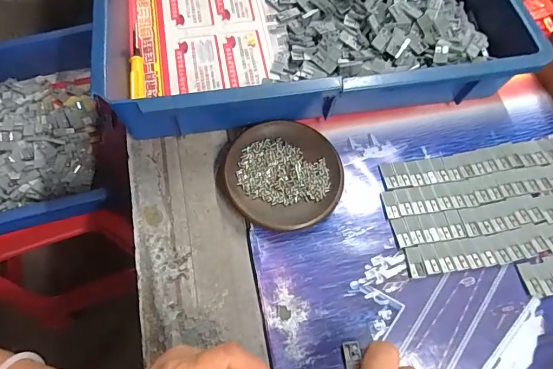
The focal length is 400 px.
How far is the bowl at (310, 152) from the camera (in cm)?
38.6
